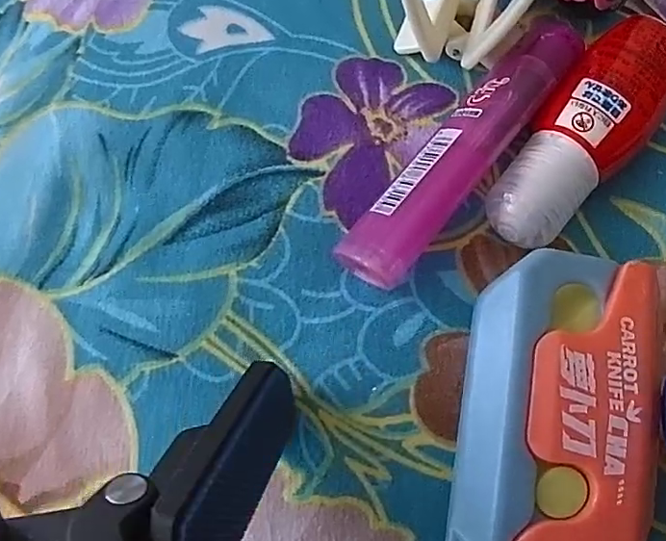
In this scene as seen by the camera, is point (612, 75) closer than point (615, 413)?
No

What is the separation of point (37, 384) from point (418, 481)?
9.6cm

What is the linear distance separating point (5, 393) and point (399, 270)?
0.107 metres

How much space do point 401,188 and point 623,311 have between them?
5.4 cm

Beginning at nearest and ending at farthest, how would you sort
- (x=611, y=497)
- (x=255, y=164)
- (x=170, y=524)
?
(x=170, y=524) < (x=611, y=497) < (x=255, y=164)

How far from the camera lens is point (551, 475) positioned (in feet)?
0.323

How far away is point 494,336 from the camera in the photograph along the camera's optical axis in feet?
0.372

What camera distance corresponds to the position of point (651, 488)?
0.316ft

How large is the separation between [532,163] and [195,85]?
3.67 inches

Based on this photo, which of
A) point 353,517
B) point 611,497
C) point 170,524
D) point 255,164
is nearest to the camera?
point 170,524

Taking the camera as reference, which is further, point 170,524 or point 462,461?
point 462,461

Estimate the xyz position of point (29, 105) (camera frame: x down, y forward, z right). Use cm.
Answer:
(-4.7, 16.2, -9.7)

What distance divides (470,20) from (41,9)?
14.7 cm

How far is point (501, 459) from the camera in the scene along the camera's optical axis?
0.328 ft

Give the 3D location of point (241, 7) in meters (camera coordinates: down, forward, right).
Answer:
(-0.077, 0.164, -0.031)

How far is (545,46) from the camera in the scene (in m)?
0.131

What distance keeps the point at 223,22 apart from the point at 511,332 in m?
0.121

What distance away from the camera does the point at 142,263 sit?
14.1cm

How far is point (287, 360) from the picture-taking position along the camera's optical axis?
0.426 ft

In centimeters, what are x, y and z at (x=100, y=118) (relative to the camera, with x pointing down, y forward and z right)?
(-4.1, 15.7, -6.8)

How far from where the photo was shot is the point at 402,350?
12.8cm

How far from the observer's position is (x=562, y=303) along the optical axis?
0.361 ft

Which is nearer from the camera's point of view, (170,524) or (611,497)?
(170,524)
